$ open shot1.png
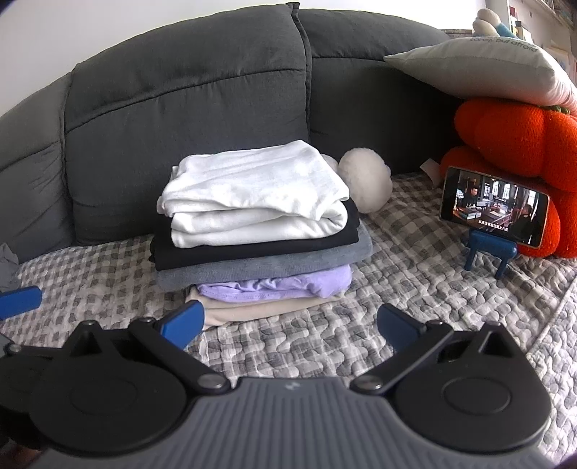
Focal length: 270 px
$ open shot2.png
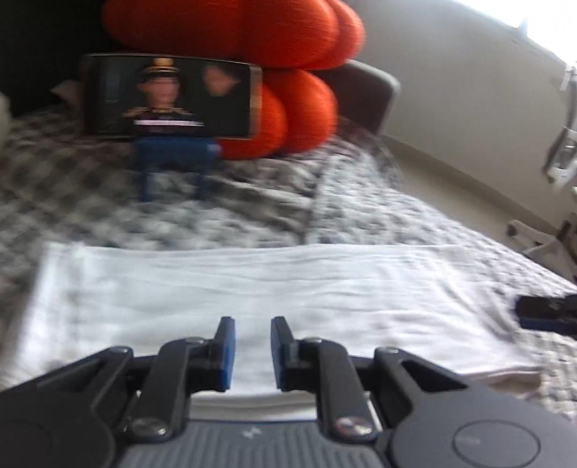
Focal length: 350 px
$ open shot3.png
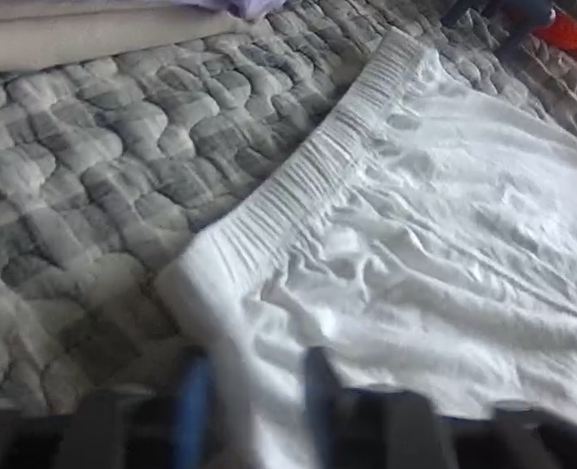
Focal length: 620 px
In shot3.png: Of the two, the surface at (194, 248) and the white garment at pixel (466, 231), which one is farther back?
the white garment at pixel (466, 231)

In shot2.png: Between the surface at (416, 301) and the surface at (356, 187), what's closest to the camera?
the surface at (416, 301)

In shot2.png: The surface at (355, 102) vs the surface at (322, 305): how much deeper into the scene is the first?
376 millimeters

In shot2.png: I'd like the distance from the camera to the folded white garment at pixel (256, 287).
228 millimeters

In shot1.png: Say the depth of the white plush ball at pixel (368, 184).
402 millimeters

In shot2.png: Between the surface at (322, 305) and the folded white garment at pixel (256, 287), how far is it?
46 millimeters

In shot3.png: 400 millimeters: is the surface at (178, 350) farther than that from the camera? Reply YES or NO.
NO

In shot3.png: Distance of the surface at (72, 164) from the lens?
186 millimeters

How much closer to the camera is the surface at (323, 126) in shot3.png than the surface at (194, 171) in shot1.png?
58 millimeters

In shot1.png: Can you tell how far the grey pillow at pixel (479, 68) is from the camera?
280 millimeters

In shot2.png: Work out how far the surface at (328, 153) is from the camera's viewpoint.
502 millimeters

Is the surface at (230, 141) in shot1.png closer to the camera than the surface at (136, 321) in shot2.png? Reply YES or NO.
NO

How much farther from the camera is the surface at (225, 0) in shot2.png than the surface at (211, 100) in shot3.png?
66 millimeters

